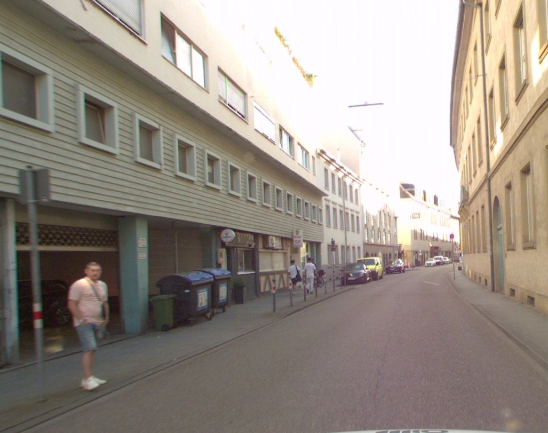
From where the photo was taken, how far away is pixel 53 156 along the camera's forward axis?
10.5 m

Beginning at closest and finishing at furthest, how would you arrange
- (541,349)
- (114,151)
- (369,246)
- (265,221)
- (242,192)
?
(541,349)
(114,151)
(242,192)
(265,221)
(369,246)

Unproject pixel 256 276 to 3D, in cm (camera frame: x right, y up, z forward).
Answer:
(-63, -267, 2138)

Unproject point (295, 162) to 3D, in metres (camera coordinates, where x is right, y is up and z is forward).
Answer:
(1.54, 3.21, 28.76)

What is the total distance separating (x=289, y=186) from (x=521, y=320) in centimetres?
1863

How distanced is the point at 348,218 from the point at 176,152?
97.0 feet

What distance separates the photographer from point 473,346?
7.09m

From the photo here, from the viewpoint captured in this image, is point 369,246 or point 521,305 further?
point 369,246

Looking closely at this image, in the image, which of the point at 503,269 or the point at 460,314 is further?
the point at 503,269

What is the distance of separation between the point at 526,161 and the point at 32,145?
35.3ft

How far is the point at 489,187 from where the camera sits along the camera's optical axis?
719 inches

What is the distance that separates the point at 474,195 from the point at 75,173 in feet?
63.8

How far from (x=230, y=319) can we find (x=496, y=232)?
11408 mm

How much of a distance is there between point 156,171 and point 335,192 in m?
26.6

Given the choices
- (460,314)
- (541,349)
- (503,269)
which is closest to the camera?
(541,349)

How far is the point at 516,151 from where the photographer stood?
40.6ft

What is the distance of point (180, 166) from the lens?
15469 mm

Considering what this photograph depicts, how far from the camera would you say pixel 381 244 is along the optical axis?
56.9 meters

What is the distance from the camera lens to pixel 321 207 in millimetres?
33162

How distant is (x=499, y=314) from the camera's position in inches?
397

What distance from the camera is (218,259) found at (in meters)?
17.5

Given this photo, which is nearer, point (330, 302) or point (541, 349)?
point (541, 349)

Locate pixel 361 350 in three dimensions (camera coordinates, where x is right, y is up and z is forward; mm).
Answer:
(1469, -2218, 7466)
